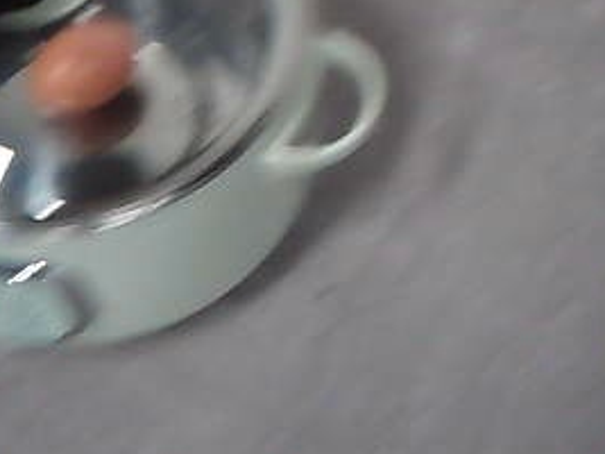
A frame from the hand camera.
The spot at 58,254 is 12.4 cm above the table.
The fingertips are 37.1 cm off the table.
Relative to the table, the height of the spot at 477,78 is 0.0 cm.
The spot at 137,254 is 10.9 cm above the table.
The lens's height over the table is 49.6 cm.
